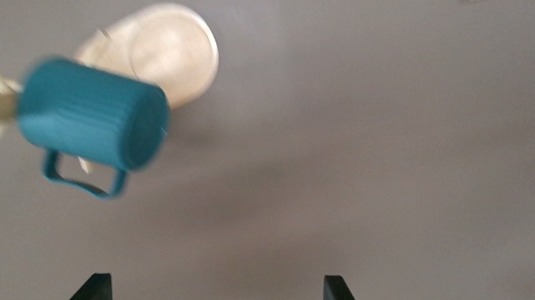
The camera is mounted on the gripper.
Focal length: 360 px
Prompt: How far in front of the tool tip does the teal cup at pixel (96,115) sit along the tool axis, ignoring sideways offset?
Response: That'd be 11.3 centimetres.

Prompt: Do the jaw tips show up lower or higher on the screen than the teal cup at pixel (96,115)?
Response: In the camera image, the jaw tips appear lower than the teal cup at pixel (96,115).

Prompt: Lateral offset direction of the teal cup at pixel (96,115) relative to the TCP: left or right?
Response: I'd say left.

